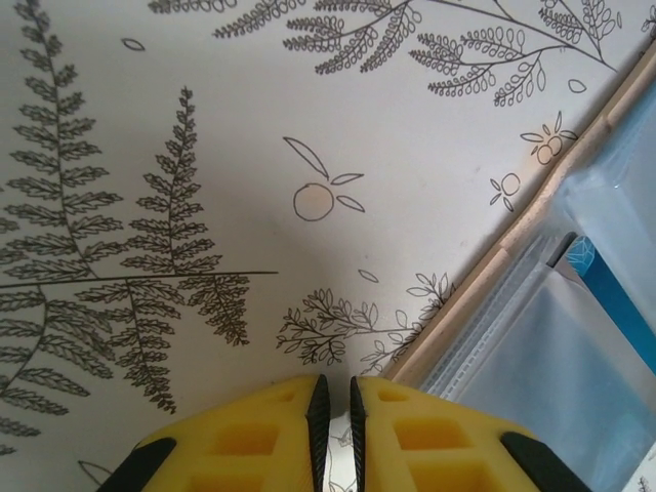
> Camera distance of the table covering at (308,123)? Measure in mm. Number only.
77
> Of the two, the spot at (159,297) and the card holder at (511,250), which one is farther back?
card holder at (511,250)
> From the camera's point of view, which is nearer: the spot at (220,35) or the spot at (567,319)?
spot at (220,35)
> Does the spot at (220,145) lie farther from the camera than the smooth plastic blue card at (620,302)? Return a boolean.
False
